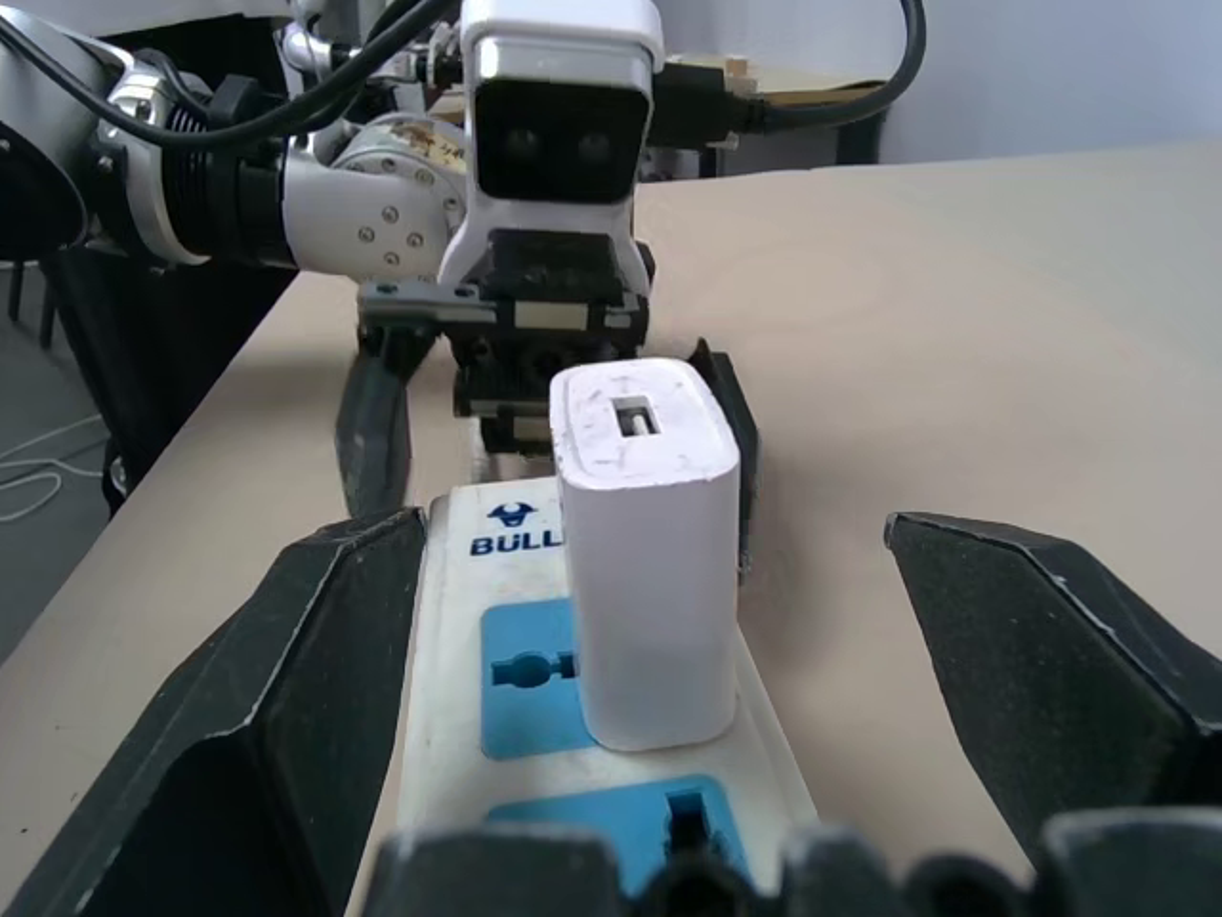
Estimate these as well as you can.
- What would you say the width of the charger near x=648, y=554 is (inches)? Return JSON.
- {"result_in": 0.8}
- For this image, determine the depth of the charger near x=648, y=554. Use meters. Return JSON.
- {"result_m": 0.090}
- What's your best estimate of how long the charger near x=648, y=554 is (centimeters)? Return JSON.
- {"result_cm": 6.0}
